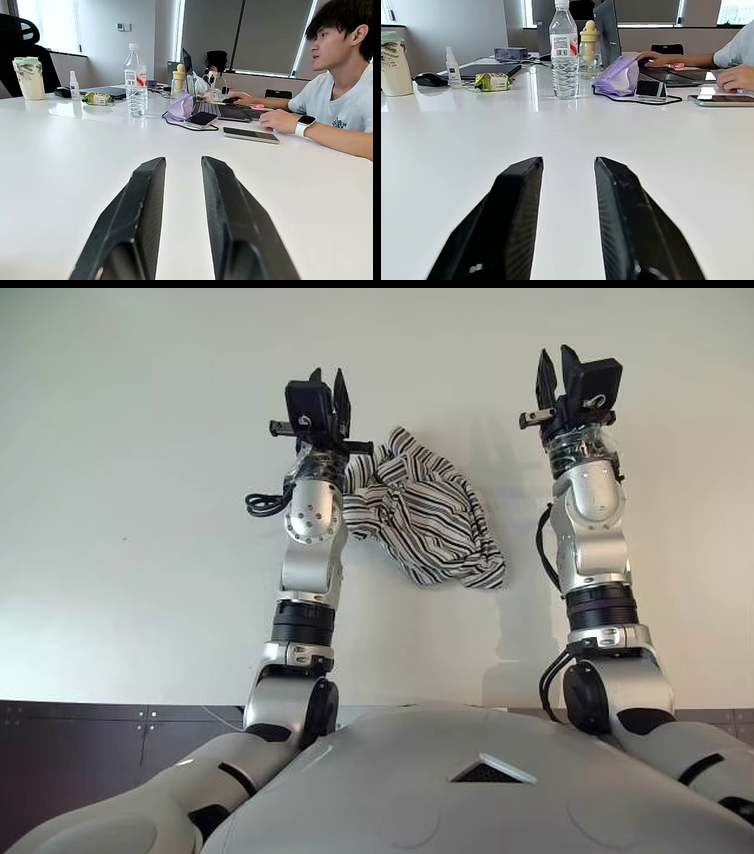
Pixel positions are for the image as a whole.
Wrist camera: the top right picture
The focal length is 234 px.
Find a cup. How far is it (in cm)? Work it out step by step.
Pixel: (389, 63)
Edge pixels: (382, 31), (393, 96)
Apparent size = √((393 − 382)² + (96 − 31)²) = 66 px
Real size ≈ 15.6 cm
Depth = focal length × real size ÷ apparent size = 234 × 15.6 ÷ 66 = 55.3 cm
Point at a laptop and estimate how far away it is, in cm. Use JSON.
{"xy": [609, 32], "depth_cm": 76.6}
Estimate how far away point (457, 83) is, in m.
0.699
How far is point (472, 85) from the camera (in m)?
0.758
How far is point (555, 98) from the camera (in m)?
0.640
